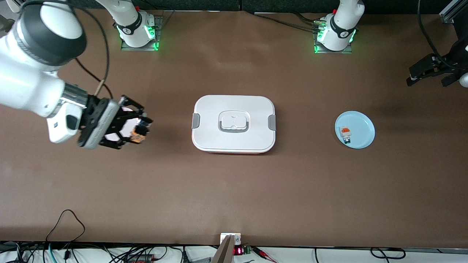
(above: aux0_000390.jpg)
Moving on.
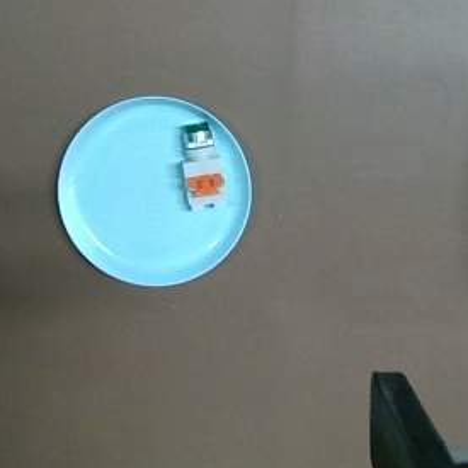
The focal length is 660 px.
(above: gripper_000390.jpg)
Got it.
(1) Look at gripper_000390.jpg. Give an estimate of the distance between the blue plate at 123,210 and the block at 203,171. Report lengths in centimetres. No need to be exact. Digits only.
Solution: 9
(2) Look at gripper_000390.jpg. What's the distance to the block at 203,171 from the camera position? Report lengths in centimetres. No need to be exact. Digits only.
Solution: 62
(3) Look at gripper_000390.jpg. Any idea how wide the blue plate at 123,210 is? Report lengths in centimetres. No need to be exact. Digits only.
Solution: 19
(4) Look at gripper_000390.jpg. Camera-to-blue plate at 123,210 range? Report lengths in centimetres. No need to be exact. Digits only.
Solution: 64
